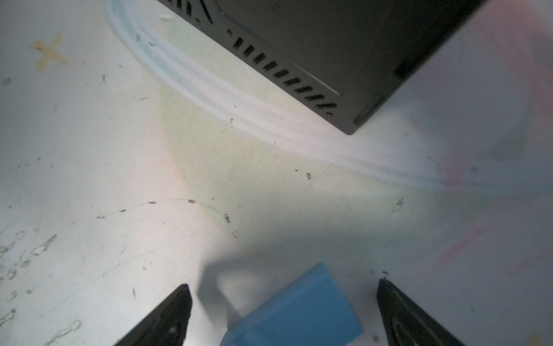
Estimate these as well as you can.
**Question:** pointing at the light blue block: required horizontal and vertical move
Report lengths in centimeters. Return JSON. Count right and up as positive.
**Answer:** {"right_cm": 0.9, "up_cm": -0.3}

